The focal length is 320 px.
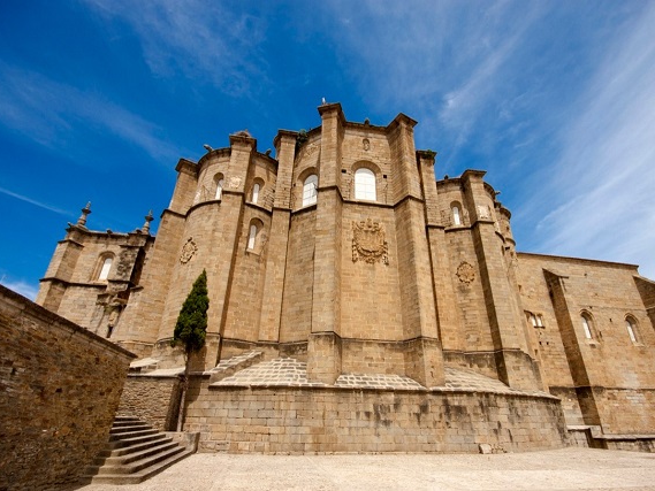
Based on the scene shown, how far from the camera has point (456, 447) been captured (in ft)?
36.8

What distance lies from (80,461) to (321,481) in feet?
15.2

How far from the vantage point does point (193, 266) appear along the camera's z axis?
15.4 metres

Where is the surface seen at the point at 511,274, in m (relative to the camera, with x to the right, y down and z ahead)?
(11.77, 1.82, 19.95)

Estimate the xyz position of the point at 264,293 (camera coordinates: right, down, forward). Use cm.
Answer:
(-299, 231, 1557)

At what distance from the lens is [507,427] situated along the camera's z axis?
12.0 meters

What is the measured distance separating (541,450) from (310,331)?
10.2 m

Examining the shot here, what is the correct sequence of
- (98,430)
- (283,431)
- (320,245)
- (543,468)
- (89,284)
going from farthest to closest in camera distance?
(89,284), (320,245), (283,431), (543,468), (98,430)

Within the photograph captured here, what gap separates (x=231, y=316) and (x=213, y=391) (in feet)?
11.8

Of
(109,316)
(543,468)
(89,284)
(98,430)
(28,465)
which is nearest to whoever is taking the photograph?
(28,465)

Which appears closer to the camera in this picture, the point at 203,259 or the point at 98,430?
the point at 98,430

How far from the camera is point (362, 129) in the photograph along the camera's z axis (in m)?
19.4

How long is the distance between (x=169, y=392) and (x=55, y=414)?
5.70 meters

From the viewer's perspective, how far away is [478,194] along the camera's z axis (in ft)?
62.6

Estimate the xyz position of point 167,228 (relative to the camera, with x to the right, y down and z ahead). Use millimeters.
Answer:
(-8753, -963, 18136)

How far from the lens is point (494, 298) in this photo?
52.3 ft

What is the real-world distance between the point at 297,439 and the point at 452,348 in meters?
8.70

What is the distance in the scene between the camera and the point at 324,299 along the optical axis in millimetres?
13538

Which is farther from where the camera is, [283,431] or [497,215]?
[497,215]

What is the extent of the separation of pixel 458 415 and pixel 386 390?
2.88 meters

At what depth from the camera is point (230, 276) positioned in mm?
15261

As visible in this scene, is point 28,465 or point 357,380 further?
point 357,380

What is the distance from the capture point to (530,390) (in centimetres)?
1394
